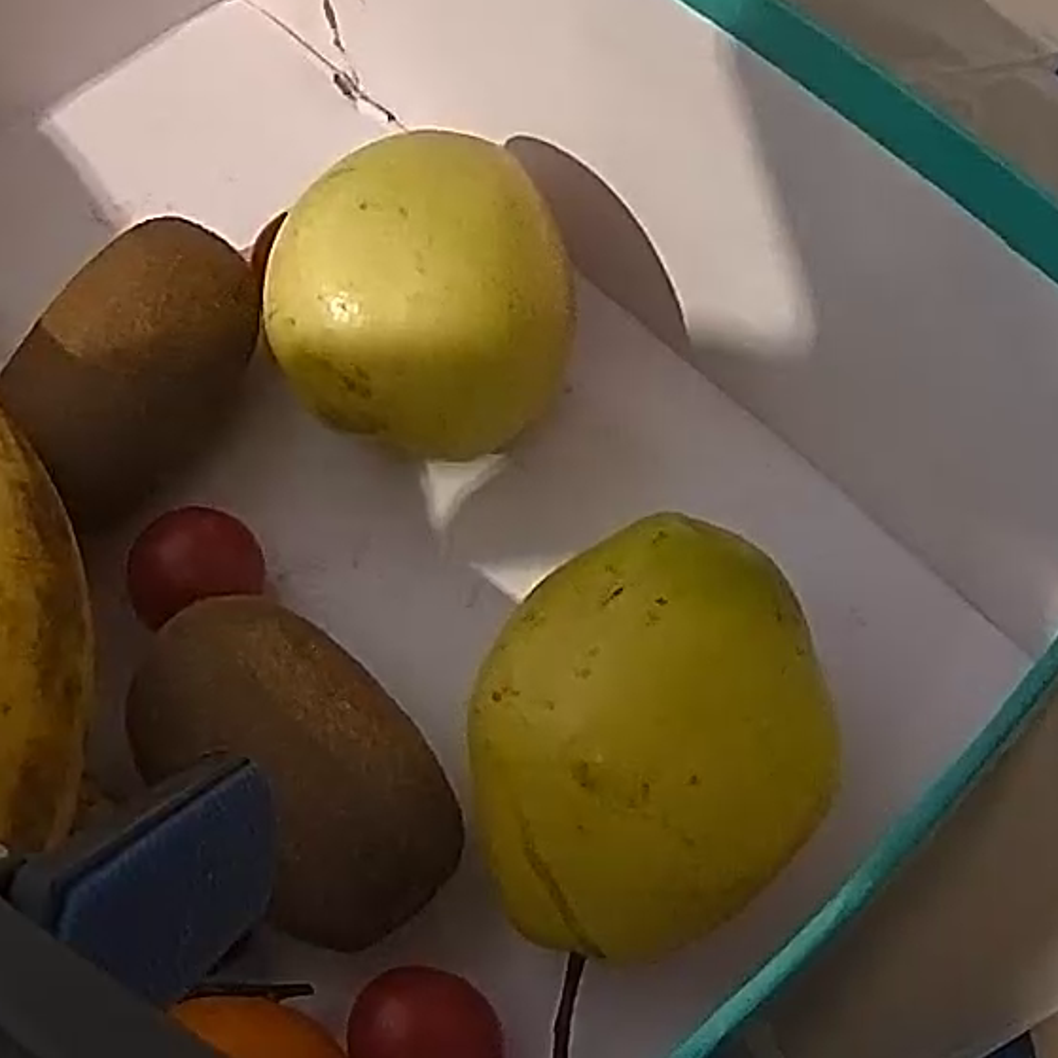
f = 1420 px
Need the closer of the yellow pear-like fruit @ (655, 729) and the round yellow fruit @ (413, 286) to the camera.
yellow pear-like fruit
Please work out how wide the round yellow fruit @ (413, 286) is. Use centimetres. Just the number.
6.0
How far should the jaws open to grab the yellow pear-like fruit @ (655, 729) in centimetres? Just the number.
5.9
